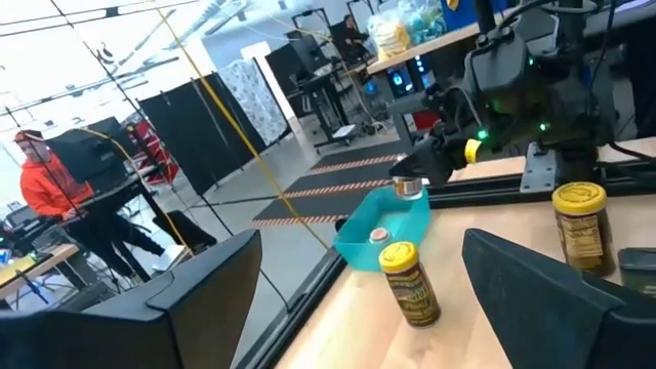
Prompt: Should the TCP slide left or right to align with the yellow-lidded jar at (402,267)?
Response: right

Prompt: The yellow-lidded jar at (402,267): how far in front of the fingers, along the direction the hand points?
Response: 24.4cm

